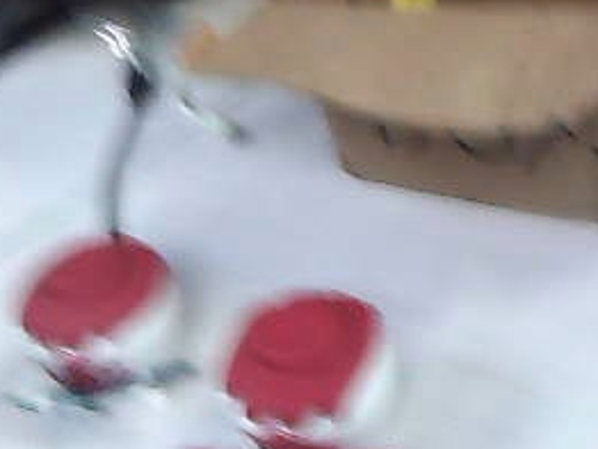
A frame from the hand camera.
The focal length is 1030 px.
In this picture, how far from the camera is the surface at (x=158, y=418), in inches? 18.3
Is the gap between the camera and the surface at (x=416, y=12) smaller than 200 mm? no
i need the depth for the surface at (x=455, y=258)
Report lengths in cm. 50.5
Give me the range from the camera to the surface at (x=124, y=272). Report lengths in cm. 43.9
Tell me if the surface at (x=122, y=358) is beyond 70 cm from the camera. no
